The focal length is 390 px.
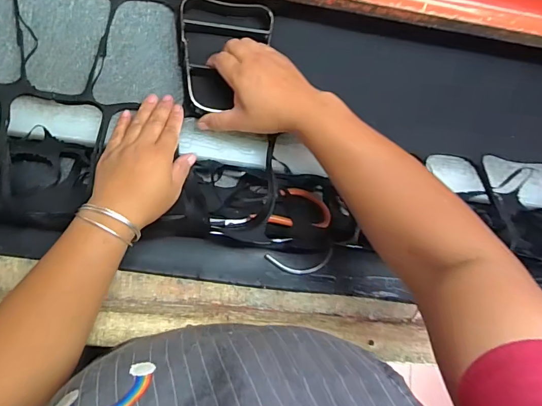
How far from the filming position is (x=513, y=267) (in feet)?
1.186

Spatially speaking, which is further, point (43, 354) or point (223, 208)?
point (223, 208)

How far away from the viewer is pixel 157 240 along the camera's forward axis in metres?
0.450

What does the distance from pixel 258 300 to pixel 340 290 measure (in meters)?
0.099

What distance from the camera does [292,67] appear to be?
1.417ft

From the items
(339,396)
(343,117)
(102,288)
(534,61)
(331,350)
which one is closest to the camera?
(339,396)

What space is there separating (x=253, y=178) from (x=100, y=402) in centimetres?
32.0

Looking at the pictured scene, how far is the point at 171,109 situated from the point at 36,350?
0.895ft

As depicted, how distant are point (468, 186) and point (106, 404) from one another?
49.8 cm

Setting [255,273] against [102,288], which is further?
[255,273]

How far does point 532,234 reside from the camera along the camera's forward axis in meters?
0.594

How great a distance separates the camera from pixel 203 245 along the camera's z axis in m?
0.470

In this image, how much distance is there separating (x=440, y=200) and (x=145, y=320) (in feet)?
1.015

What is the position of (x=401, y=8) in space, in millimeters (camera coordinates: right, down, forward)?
(154, -236, 477)

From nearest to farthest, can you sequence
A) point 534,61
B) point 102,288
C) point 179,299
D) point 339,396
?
point 339,396 < point 102,288 < point 179,299 < point 534,61

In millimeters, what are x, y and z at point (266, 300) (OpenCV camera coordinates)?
(-10, 112, 487)

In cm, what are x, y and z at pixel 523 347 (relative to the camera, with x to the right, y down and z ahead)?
(15.1, 8.6, 28.6)

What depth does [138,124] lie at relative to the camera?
413 mm

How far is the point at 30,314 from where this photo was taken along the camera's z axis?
0.306 m

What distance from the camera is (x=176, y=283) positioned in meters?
0.459

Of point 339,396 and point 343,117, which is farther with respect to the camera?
point 343,117

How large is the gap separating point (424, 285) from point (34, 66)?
1.531 feet

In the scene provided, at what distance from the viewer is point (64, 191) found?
44.0cm
